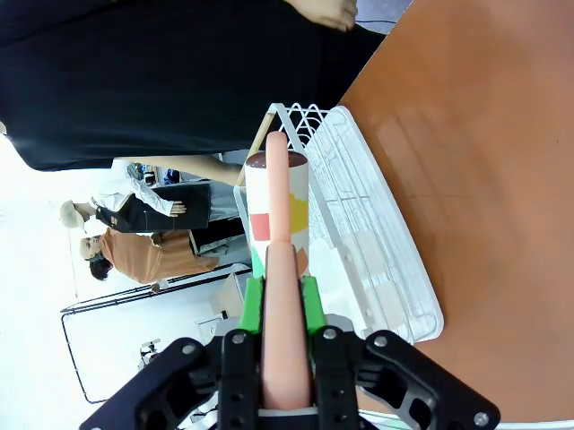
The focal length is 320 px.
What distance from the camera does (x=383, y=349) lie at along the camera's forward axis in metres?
0.109

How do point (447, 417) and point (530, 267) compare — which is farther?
point (530, 267)

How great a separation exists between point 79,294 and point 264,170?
4.002 m

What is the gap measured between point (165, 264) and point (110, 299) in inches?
57.66

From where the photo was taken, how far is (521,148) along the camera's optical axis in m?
0.294

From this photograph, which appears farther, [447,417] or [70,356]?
[70,356]

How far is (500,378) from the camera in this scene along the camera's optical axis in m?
0.344

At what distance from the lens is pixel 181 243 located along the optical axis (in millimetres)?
2279

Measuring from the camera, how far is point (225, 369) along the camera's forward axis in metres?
0.101

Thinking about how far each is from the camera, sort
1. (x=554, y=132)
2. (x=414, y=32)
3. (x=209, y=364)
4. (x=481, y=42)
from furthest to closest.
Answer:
(x=414, y=32)
(x=481, y=42)
(x=554, y=132)
(x=209, y=364)

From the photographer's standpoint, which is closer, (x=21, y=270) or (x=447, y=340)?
(x=447, y=340)

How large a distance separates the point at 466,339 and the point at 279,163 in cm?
39.3

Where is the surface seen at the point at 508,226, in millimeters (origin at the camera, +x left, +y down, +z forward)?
(-264, 6, 327)

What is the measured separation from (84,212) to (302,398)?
2.006m

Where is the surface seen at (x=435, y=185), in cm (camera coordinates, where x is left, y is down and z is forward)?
(-20.7, -5.0, 42.0)

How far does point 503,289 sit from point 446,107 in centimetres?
24.7

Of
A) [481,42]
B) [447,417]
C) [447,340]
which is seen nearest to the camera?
[447,417]

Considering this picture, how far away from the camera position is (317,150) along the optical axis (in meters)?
0.652

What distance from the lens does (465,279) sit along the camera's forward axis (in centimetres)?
39.6

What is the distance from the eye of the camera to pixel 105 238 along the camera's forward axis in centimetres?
211.4

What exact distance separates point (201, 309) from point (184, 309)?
0.190 metres

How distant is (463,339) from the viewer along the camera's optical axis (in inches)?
15.92

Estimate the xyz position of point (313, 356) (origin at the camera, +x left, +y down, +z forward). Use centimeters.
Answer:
(-0.9, 4.9, 11.1)
